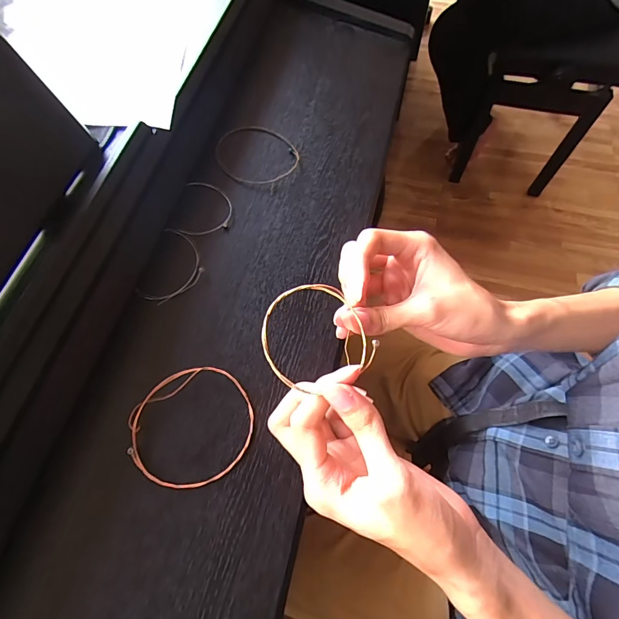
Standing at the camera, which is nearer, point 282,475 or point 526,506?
point 282,475

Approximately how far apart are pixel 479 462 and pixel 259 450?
253mm

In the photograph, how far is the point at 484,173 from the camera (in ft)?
4.381

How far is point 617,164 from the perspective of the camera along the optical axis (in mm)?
1314

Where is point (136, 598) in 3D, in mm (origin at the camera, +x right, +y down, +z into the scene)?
(-119, 200, 255)

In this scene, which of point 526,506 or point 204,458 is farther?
point 526,506

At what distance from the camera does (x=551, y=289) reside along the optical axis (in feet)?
3.605

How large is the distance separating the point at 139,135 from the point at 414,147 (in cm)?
141.1

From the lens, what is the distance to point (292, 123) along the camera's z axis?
1.400ft

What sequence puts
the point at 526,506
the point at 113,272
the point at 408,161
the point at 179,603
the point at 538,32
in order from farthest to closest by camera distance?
1. the point at 408,161
2. the point at 538,32
3. the point at 526,506
4. the point at 113,272
5. the point at 179,603

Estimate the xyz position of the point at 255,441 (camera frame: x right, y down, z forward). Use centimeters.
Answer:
(-4.4, 10.7, 29.9)

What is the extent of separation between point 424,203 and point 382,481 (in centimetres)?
121.6

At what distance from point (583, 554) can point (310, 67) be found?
1.866 feet

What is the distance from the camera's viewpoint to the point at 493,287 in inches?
43.83

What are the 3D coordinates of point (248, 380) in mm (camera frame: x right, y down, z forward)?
(-52, 61, 319)

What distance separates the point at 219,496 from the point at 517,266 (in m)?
1.154

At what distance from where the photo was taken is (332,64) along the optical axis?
479 millimetres

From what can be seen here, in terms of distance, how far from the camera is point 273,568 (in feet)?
0.891

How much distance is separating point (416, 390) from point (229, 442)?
28.9 centimetres

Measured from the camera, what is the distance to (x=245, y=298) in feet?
1.139

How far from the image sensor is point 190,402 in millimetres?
306

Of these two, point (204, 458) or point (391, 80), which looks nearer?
point (204, 458)

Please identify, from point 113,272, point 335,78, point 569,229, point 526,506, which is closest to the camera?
point 113,272
